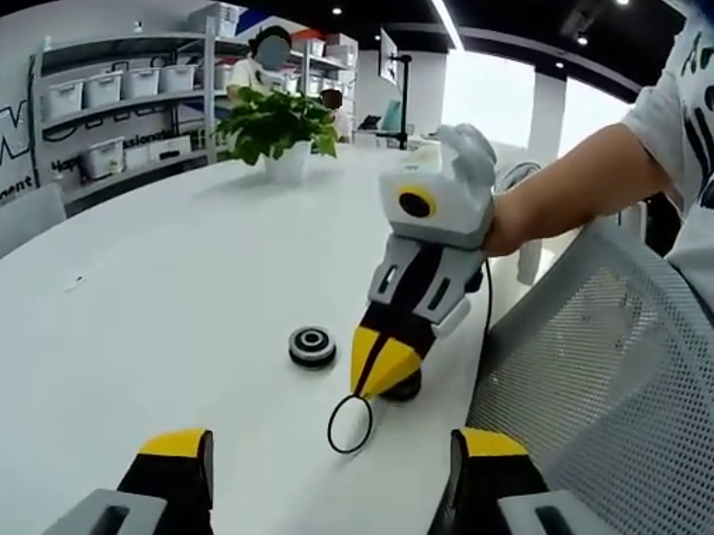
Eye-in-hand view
Query: Can you see whether the spot at pixel (523, 399) or the spot at pixel (403, 144) is farther from the camera? Use a full sentence.
Result: Between the spot at pixel (523, 399) and the spot at pixel (403, 144), the more distant from the lens is the spot at pixel (403, 144).
Query: Can you see whether the spot at pixel (410, 383) or the spot at pixel (540, 131) is farther from the camera? Use a full sentence.
Result: Between the spot at pixel (410, 383) and the spot at pixel (540, 131), the more distant from the lens is the spot at pixel (540, 131).
Query: Can you see whether the spot at pixel (558, 389) or the spot at pixel (524, 320) is farther from the camera? Use a full sentence.
Result: Between the spot at pixel (558, 389) and the spot at pixel (524, 320), the more distant from the lens is the spot at pixel (524, 320).
Query: depth from camera for the spot at pixel (327, 359)
(Unit: m) Use a full sentence.
Result: The camera is separated from the spot at pixel (327, 359) by 0.257m.
